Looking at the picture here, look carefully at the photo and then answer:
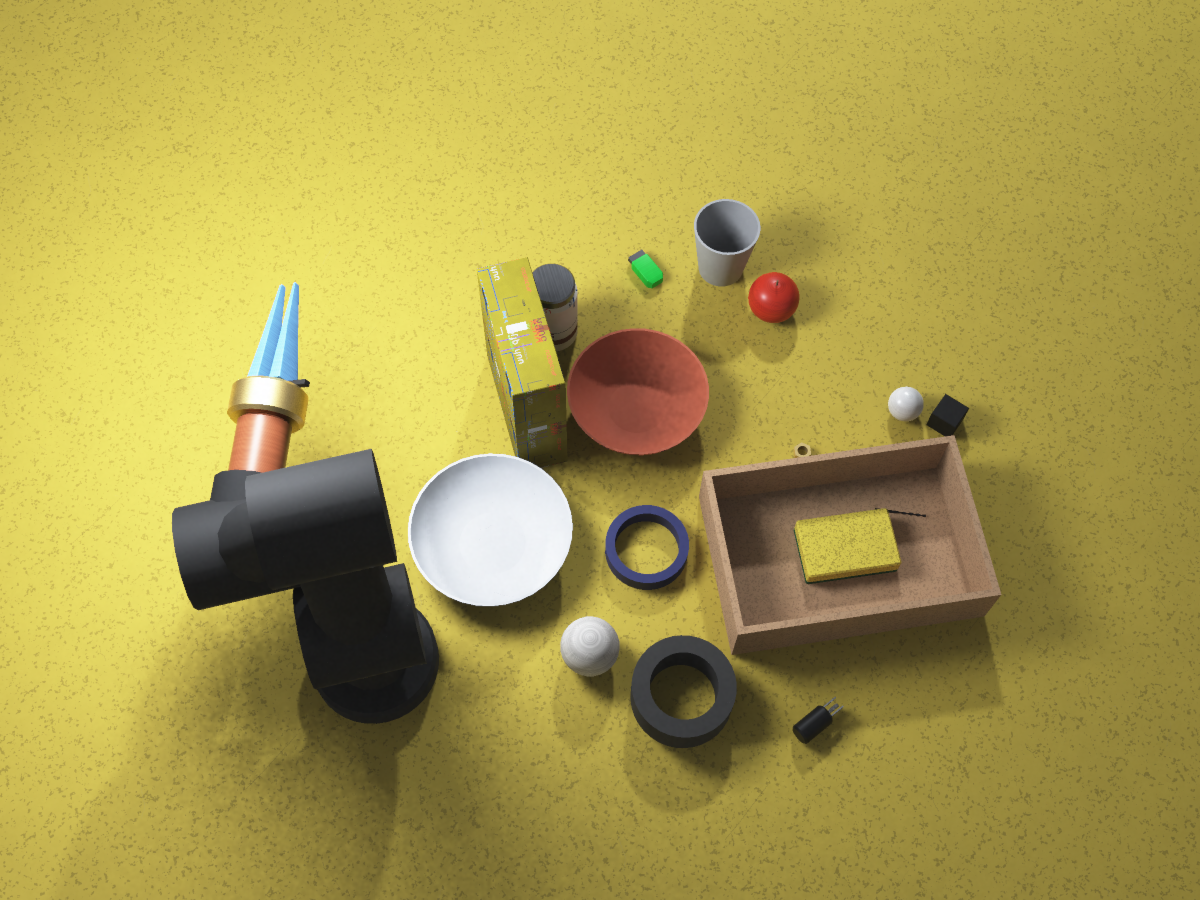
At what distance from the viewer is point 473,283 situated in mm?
1857

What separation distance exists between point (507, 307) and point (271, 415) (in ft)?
0.94

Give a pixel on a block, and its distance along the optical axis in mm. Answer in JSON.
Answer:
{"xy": [947, 416], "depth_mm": 1744}

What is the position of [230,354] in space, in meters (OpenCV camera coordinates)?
(-0.465, -0.120, 1.809)

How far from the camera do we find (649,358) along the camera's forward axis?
5.879ft

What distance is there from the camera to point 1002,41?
6.686 feet

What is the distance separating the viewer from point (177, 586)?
1.68 m

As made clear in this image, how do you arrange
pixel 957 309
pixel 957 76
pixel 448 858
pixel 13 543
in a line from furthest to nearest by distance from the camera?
1. pixel 957 76
2. pixel 957 309
3. pixel 13 543
4. pixel 448 858

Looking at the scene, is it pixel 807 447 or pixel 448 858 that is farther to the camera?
pixel 807 447

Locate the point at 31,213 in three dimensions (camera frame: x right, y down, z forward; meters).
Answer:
(-0.750, -0.312, 1.896)

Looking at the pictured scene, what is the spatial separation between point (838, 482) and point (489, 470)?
1.381ft

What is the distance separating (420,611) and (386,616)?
0.20m

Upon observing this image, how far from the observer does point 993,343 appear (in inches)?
71.93

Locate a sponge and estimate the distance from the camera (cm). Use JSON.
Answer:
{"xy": [847, 546], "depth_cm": 167.5}

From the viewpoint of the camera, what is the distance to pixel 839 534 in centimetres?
168.1

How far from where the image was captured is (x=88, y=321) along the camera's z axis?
1827mm

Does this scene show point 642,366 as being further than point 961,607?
Yes

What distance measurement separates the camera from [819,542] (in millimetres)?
1677

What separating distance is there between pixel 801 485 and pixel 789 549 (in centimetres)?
8.3
